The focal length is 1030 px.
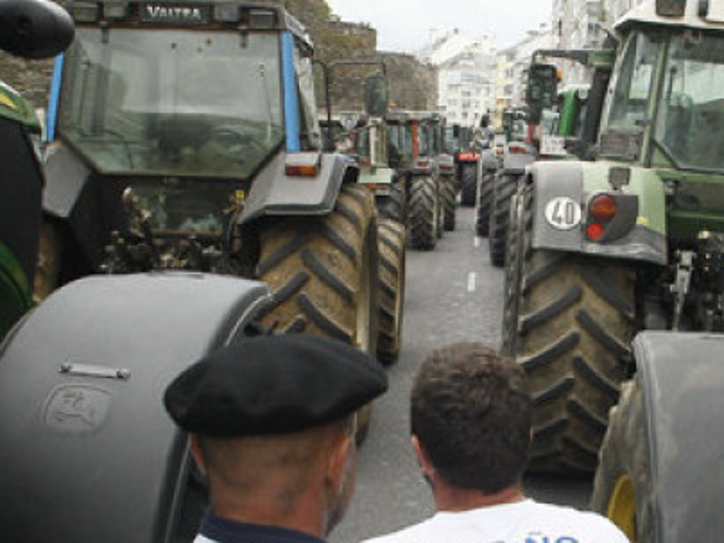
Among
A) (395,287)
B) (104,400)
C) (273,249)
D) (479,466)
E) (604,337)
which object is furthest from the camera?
(395,287)

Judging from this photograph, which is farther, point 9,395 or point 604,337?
point 604,337

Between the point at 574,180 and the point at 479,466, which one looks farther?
the point at 574,180

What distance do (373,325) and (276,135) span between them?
1.38m

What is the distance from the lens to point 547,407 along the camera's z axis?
14.9 ft

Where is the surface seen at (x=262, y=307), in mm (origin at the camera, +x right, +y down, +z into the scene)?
(-270, 99, 2901)

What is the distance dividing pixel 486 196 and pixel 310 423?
12.8m

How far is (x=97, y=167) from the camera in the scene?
5979 millimetres

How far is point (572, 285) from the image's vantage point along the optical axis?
454 cm

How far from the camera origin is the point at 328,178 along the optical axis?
5.51 metres

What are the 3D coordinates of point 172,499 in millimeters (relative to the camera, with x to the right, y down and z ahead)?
(-404, 492, 2295)

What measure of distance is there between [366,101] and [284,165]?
2.56 m

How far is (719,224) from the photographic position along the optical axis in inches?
205

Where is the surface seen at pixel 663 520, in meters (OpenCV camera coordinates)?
(0.73, 0.60, 2.43)

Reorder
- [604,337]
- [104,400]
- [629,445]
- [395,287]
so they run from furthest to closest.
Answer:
[395,287] > [604,337] > [629,445] > [104,400]

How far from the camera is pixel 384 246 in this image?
7.34 meters

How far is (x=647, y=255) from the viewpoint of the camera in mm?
4390

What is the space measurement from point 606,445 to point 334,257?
96.0 inches

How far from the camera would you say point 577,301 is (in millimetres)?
4524

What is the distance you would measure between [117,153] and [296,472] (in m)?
4.95

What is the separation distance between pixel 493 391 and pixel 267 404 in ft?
2.16

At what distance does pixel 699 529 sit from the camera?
2.40 meters

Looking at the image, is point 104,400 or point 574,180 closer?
point 104,400
